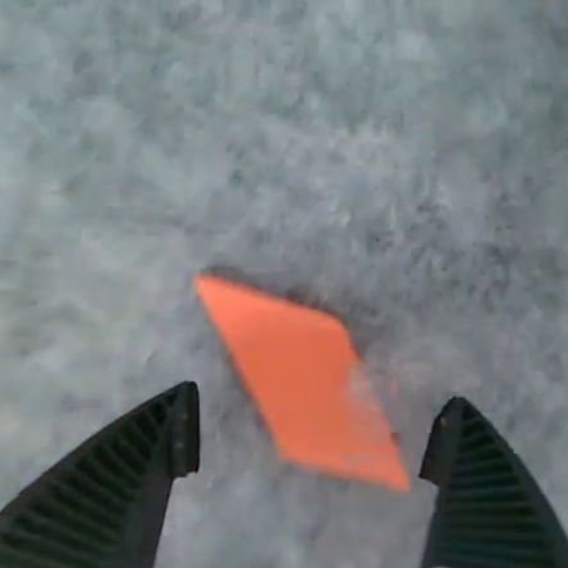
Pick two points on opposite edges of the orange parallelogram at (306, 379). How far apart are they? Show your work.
Physical size ≈ 2.7 cm
Opposite edges: (256, 405), (357, 354)
Size in the image = √((357 − 256)² + (405 − 354)²) = 113 px
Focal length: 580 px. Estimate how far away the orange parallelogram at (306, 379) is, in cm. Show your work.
Distance = focal length × physical size ÷ size in the image = 580 × 2.7 ÷ 113 = 13.9 cm
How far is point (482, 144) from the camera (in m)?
0.138
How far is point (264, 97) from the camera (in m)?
0.128
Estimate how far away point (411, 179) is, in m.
0.138
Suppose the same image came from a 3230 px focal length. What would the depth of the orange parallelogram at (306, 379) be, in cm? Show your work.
Distance = focal length × physical size ÷ size in the image = 3230 × 2.7 ÷ 113 = 77.2 cm
